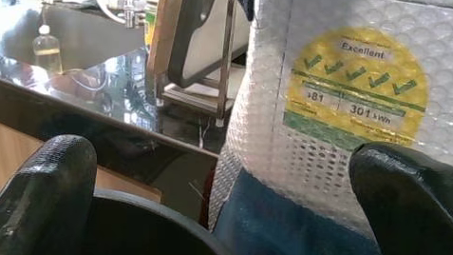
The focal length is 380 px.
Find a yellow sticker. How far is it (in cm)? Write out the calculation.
Location: (357, 92)
Opposite edges: (293, 64), (424, 113)
Span in the image = √((424 − 293)² + (113 − 64)²) = 140 px
Real span ≈ 8.2 cm
Distance = focal length × real span / span in the image = 380 × 8.2 / 140 = 22.3 cm
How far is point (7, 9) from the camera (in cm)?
113.7
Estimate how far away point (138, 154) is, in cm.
56.6
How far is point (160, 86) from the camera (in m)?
0.589
